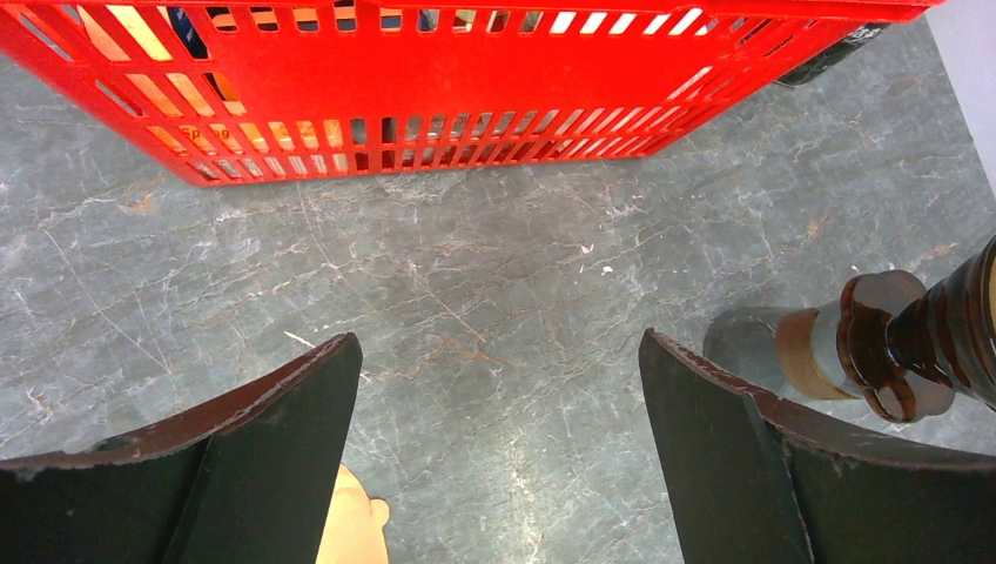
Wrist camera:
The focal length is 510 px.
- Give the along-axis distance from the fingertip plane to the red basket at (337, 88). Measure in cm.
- 15.7 cm forward.
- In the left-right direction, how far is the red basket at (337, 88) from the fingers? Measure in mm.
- From here, 82 mm to the left.
